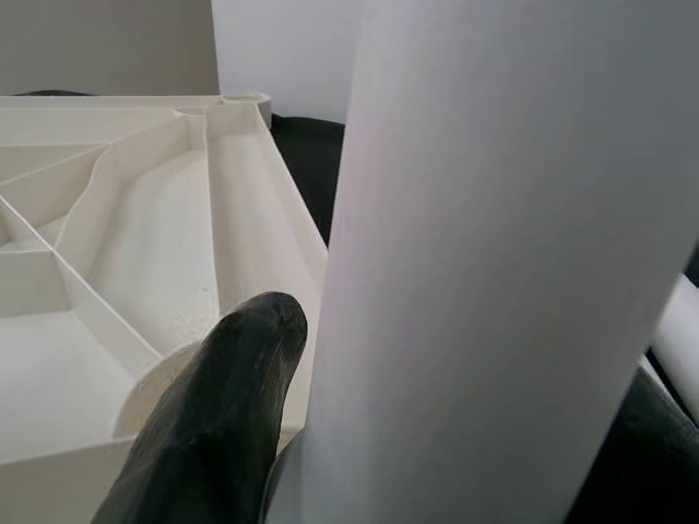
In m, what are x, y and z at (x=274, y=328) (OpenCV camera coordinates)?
(-0.013, 0.012, 0.077)

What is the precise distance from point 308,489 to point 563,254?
47mm

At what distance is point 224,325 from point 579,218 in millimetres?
55

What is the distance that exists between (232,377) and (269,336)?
0.011 meters

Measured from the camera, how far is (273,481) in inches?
2.66

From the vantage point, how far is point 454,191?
5.3 centimetres

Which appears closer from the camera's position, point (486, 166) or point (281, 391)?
point (486, 166)

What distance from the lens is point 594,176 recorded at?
0.165 feet

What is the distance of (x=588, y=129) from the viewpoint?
0.049 m

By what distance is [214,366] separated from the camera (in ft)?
0.213

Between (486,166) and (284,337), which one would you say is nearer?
(486,166)

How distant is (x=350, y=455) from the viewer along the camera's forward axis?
0.196 ft

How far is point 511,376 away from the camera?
0.187 ft

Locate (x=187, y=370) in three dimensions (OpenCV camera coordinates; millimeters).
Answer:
(-24, 17, 67)

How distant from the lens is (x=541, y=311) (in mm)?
55

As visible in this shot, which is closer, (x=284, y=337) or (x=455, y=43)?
(x=455, y=43)

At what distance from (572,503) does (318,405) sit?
1.55 inches

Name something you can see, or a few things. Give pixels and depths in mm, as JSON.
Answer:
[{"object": "leg", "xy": [513, 274], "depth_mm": 54}]
